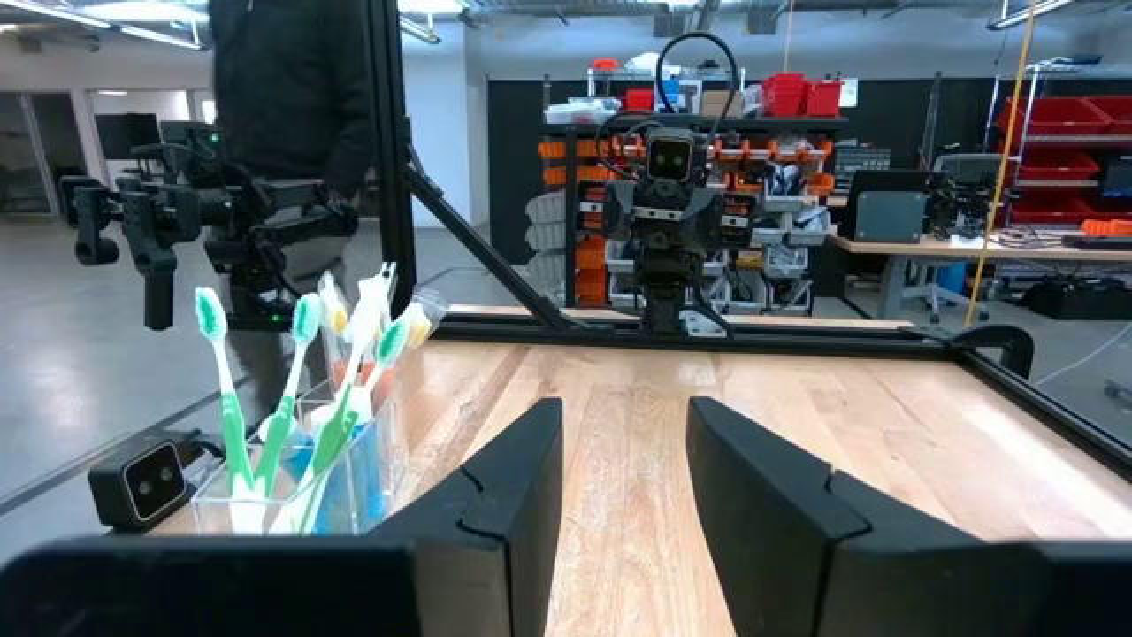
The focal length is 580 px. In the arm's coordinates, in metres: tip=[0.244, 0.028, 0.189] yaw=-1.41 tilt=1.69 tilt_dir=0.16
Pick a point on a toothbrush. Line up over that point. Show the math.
Toothbrush: pixel (209, 310)
Spot straight below the gripper: below the picture
Error right in the picture: about -0.224 m
Error up in the picture: about 0.229 m
Picture right, in the arm's axes = (cos(yaw), sin(yaw)) = (cos(-1.41), sin(-1.41)) = (0.160, -0.987)
Picture up, in the arm's axes = (-sin(yaw), cos(yaw)) = (0.987, 0.160)
Move = error right * picture right + error up * picture up = -0.224 * (0.160, -0.987) + 0.229 * (0.987, 0.160) = (0.190, 0.258) m
New position = tip + move = (0.244, 0.028) + (0.190, 0.258) = (0.434, 0.286) m
Distance to move = sqrt(0.190^2 + 0.258^2) = 0.320 m
Lined up before the move (within 0.02 m)? 0.320 >= 0.02, so no
